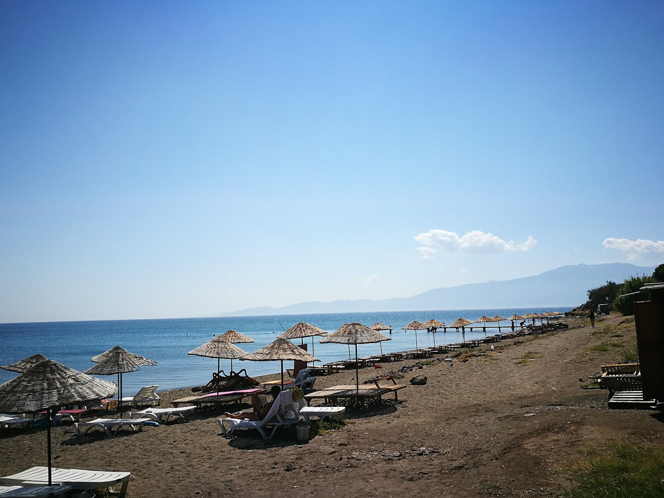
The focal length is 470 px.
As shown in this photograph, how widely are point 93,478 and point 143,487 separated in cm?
105

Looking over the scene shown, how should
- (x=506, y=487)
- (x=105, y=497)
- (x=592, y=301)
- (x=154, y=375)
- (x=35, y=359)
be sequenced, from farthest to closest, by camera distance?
(x=592, y=301) → (x=154, y=375) → (x=35, y=359) → (x=105, y=497) → (x=506, y=487)

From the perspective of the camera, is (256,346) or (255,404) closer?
(255,404)

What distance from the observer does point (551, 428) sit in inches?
307

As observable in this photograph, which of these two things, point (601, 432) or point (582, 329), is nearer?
point (601, 432)

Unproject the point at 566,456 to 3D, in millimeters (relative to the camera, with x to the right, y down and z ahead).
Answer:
(3233, 2876, 6295)

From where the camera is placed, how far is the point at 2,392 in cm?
621

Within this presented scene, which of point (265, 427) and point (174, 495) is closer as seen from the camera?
point (174, 495)

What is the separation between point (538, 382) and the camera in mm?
13937

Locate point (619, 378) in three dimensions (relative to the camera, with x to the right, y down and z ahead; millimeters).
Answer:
(5955, 2685, 9433)

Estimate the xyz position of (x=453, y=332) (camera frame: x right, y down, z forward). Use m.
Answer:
(20.04, 13.87, 75.74)

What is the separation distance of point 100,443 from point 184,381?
18752mm

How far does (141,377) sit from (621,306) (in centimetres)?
3645

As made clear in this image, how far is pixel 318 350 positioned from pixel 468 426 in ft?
147

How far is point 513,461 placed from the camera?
650 centimetres

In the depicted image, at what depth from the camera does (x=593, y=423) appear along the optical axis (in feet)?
24.9

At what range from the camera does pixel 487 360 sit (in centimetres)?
2240

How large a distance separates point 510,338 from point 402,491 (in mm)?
37846

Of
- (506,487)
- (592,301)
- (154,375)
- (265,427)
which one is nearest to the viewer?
(506,487)

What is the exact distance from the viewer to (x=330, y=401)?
518 inches

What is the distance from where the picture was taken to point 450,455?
287 inches

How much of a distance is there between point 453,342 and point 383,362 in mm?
23152

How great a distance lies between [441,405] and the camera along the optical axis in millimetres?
12266
